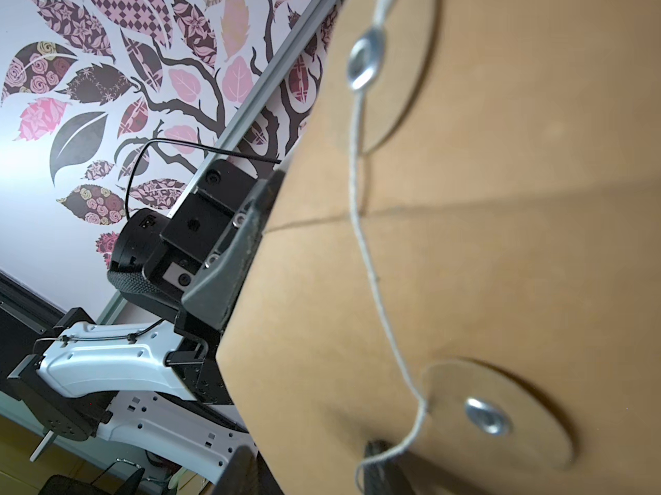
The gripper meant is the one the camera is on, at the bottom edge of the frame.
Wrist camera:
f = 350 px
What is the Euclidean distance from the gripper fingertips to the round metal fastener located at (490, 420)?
5.2 cm
